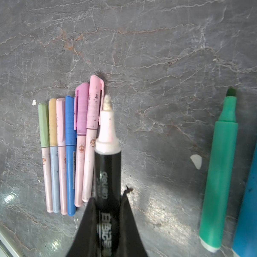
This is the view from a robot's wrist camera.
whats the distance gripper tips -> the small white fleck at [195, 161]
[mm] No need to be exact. It's 93 mm.
